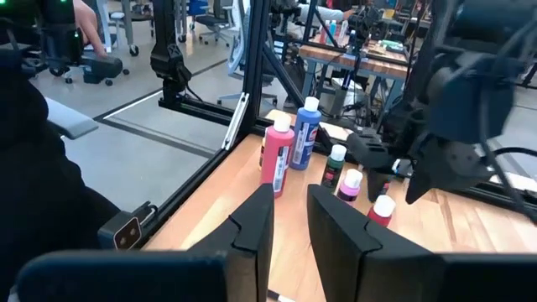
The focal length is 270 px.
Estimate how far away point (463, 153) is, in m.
0.297
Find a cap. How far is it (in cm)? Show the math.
Pixel: (384, 204)
Edges: (379, 216), (389, 197)
Size in the image = sqrt((389 - 379)^2 + (216 - 197)^2) = 21 px
Real size ≈ 3.2 cm
Distance from the camera = focal length * real size / size in the image = 270 * 3.2 / 21 = 41.1 cm
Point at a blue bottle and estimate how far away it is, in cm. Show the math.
Pixel: (308, 116)
Edges: (295, 169), (313, 97)
Size in the image = sqrt((313 - 295)^2 + (169 - 97)^2) = 74 px
Real size ≈ 16.5 cm
Distance from the camera = focal length * real size / size in the image = 270 * 16.5 / 74 = 60.2 cm
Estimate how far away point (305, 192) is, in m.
0.561
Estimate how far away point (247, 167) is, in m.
0.606
